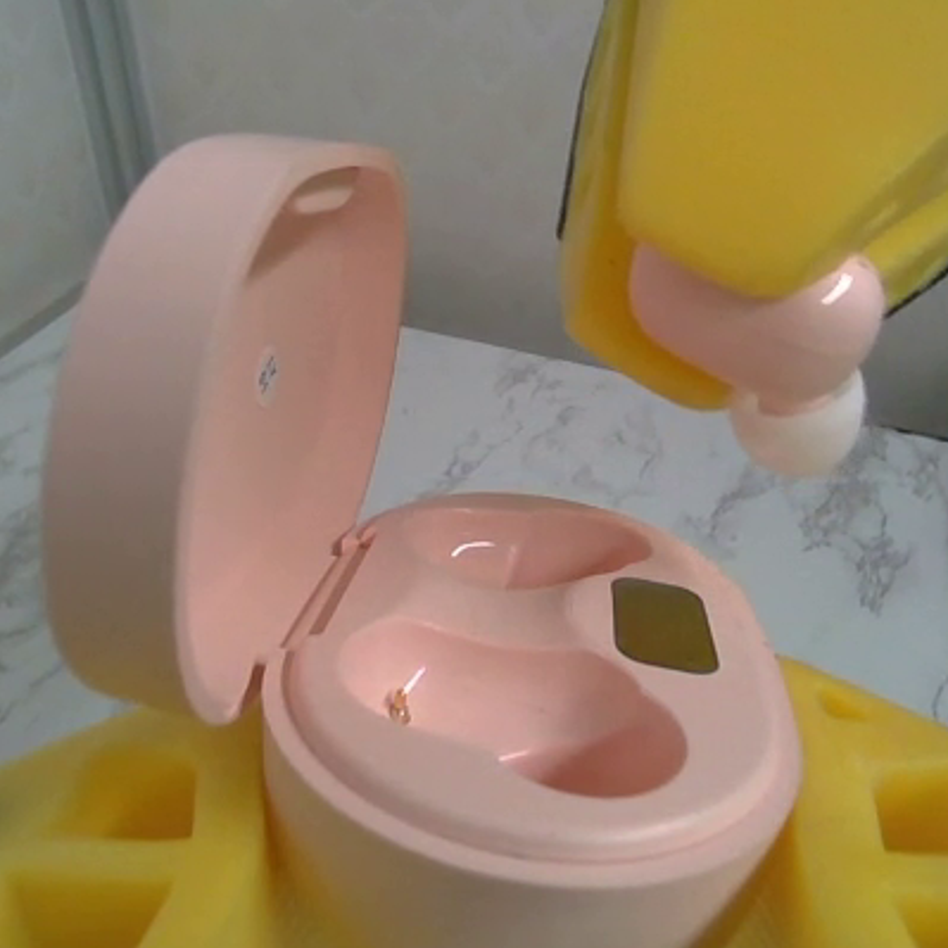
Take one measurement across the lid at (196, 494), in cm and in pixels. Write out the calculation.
Real span ≈ 4.3 cm
Opposite edges: (143, 701), (288, 142)
Apparent span = √((288 − 143)² + (701 − 142)²) = 577 px
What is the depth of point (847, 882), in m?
0.062
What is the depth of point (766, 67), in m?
0.066
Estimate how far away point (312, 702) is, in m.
0.069
